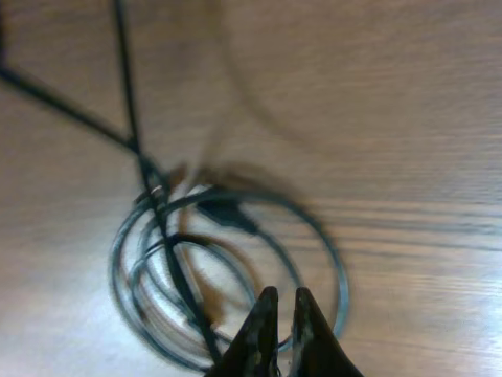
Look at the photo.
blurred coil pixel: (153, 263)
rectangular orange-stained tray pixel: rectangular orange-stained tray not found
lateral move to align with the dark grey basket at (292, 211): not found
